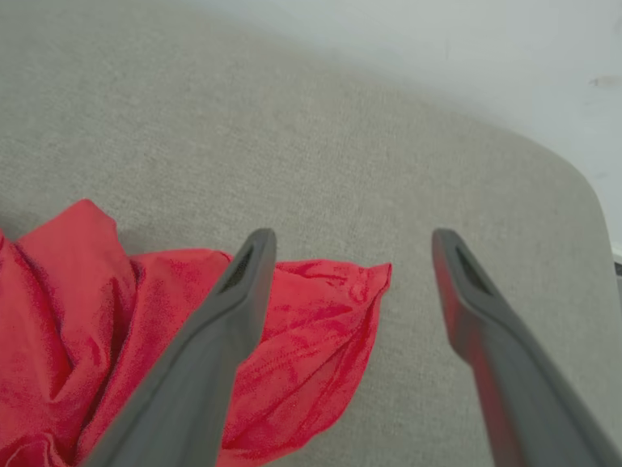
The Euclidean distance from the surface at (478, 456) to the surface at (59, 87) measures 409 mm.
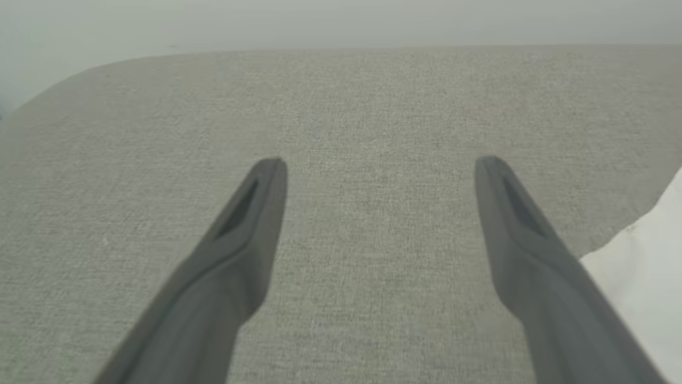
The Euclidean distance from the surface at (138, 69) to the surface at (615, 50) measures 435 mm.
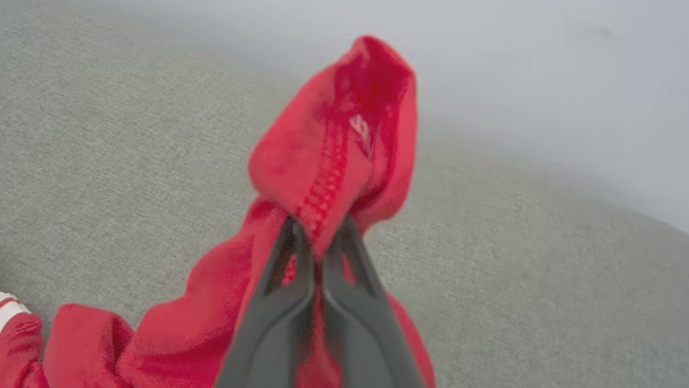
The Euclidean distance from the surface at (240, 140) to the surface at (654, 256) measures 340 mm.
